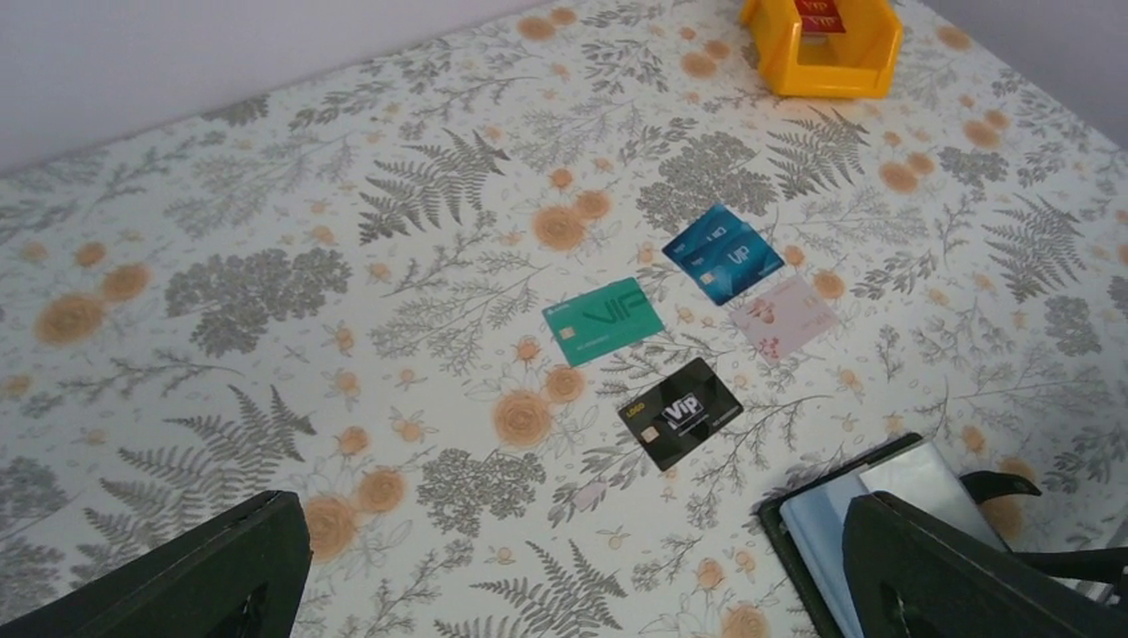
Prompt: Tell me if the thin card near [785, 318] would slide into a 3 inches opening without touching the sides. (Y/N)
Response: Y

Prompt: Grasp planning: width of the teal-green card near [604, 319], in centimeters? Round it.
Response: roughly 5 centimeters

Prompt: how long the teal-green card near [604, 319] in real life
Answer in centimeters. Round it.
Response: roughly 8 centimeters

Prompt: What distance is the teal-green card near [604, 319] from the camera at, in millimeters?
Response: roughly 459 millimeters

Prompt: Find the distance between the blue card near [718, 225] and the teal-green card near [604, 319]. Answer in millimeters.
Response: roughly 151 millimeters

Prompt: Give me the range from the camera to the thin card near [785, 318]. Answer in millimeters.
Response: roughly 483 millimeters

